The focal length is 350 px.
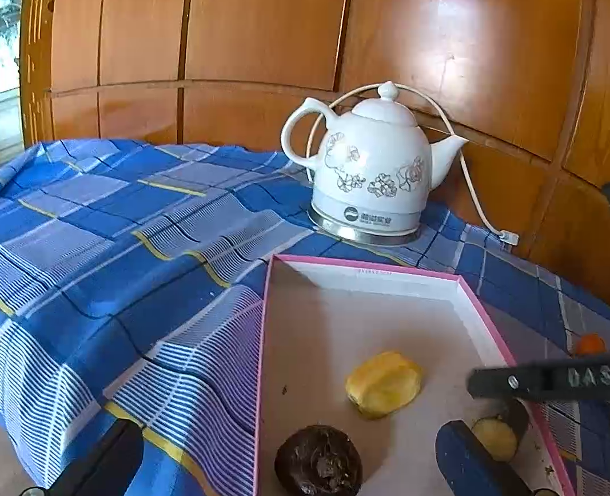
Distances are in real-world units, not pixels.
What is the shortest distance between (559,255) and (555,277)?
0.167ft

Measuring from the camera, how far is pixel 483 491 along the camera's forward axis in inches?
2.59

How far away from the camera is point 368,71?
54.5 cm

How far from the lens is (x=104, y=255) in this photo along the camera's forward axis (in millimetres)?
310

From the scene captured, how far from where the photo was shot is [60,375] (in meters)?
0.18

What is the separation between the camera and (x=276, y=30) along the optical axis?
584 millimetres

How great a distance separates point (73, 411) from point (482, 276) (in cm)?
43.7

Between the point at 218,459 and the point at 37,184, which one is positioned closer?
the point at 218,459

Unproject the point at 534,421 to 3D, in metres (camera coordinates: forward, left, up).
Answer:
(0.180, -0.160, -0.107)

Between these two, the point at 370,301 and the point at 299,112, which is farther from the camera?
the point at 299,112

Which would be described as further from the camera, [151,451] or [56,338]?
[56,338]

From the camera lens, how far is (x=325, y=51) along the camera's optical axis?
0.56 metres

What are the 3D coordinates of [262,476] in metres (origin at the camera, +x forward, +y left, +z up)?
(0.154, 0.022, -0.118)

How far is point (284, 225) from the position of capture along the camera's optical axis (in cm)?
43.1

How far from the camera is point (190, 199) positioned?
445 mm

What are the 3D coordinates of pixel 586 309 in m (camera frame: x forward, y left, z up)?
(0.396, -0.422, -0.064)

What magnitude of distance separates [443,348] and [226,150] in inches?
23.78

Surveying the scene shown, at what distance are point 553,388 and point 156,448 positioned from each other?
0.20 meters

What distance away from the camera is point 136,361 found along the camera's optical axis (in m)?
0.22

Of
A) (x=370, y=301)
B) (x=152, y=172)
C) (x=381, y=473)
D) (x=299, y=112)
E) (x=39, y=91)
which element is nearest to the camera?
(x=381, y=473)

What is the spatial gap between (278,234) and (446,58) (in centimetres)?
39.7

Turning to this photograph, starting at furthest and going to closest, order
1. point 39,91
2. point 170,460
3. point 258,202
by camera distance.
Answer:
1. point 39,91
2. point 258,202
3. point 170,460

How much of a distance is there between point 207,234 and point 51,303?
18.7 cm
